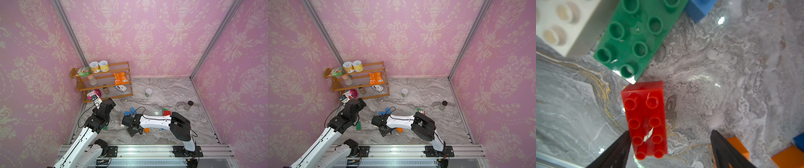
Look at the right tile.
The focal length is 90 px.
Report the distance the blue brick at 698,7 lies ahead of the fingertips along the gripper's heading. (in cm)
Answer:
Something like 0.7 cm.
The blue brick at 698,7: lateral and vertical shift needed to align the TCP in cm?
Answer:
Approximately 1.6 cm to the right and 10.0 cm up.
